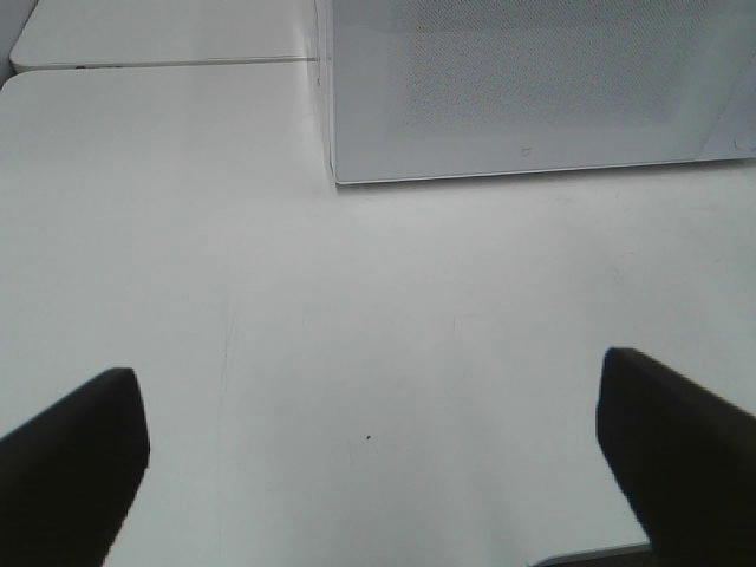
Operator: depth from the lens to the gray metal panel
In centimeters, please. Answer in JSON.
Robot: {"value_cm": 46.5}
